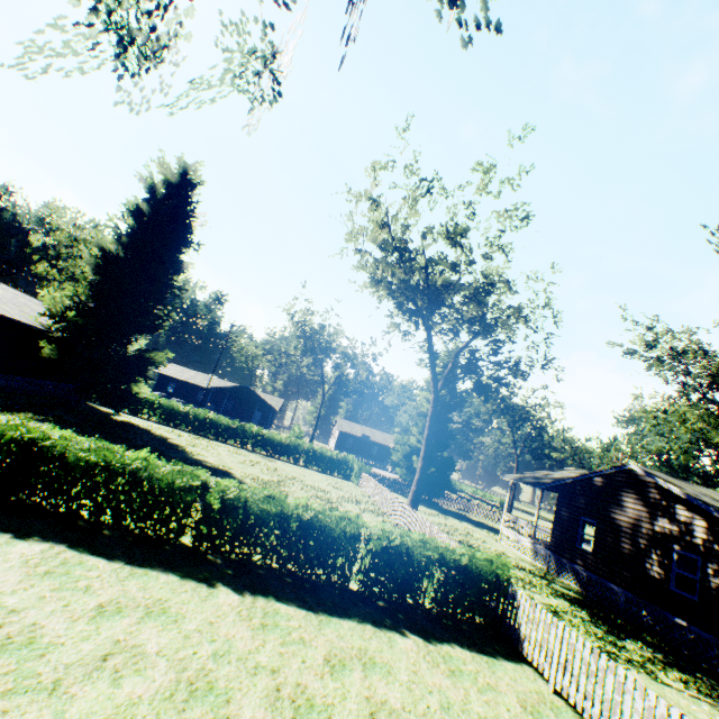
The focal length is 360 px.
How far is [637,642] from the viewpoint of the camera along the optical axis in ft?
43.1

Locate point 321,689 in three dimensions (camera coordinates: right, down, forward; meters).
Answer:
(-0.60, 5.27, 5.75)

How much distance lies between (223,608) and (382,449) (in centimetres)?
6336

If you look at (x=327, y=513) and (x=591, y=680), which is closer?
(x=591, y=680)

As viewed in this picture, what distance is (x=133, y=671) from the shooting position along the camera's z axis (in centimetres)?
496

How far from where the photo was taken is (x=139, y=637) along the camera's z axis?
18.4 ft

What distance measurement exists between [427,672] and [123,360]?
84.8 feet

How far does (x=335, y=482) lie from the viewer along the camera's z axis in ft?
96.4

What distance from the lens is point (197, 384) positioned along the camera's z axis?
60406 millimetres

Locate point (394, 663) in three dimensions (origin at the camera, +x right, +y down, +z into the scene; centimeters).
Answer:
(70, 598, 707)

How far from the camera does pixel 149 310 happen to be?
26.2 meters

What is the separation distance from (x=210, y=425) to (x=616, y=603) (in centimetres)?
3072

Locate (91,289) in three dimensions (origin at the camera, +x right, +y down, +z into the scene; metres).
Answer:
(-18.59, -4.87, 24.94)

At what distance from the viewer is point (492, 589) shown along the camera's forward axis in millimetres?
9961

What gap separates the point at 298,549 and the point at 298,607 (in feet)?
4.40

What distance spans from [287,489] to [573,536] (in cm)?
1618

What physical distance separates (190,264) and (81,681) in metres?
28.5

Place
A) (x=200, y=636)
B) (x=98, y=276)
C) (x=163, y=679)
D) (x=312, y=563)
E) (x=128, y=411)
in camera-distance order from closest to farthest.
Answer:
(x=163, y=679)
(x=200, y=636)
(x=312, y=563)
(x=98, y=276)
(x=128, y=411)

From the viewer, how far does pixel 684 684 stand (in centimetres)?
1043

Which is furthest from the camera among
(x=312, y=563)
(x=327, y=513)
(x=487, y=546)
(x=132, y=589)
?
(x=487, y=546)

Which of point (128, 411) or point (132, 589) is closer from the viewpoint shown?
point (132, 589)

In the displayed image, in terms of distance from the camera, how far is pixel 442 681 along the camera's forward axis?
22.9ft

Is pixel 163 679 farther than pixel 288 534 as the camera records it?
No
